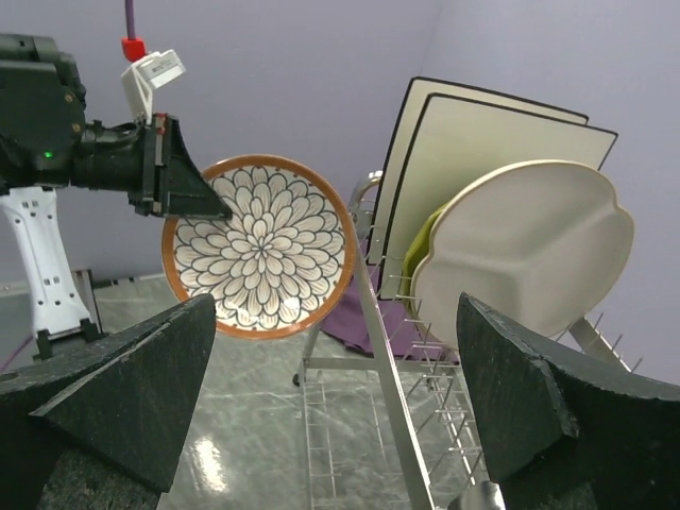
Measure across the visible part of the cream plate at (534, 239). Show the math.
Actual span ≈ 19.5 cm
Opposite edges: (421, 262), (632, 238)
Apparent span = √((632 − 421)² + (262 − 238)²) = 212 px
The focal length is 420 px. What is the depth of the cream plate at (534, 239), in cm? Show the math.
Distance from the camera = focal length × actual span / apparent span = 420 × 19.5 / 212 = 38.6 cm
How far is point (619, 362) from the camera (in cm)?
41.2
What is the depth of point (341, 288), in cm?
45.4
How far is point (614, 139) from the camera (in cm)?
42.6
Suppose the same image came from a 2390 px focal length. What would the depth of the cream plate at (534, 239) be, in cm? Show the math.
Distance from the camera = focal length × actual span / apparent span = 2390 × 19.5 / 212 = 219.8 cm
